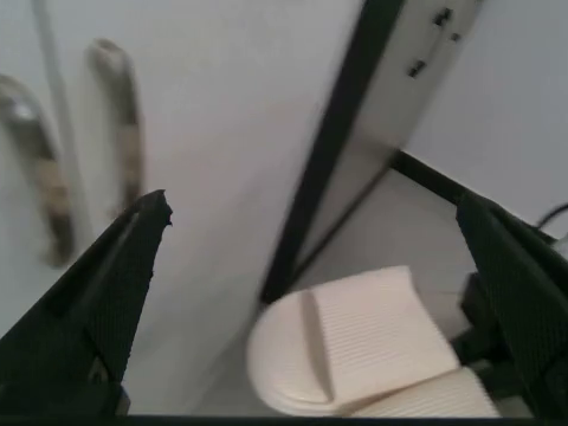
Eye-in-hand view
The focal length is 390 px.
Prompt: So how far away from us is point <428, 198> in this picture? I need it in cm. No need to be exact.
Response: 126

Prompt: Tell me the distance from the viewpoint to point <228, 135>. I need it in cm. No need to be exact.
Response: 30

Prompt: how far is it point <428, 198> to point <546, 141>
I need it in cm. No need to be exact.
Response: 37

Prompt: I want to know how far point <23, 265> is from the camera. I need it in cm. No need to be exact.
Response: 18

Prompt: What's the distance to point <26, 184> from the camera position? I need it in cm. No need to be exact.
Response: 16

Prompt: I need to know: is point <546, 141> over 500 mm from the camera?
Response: yes

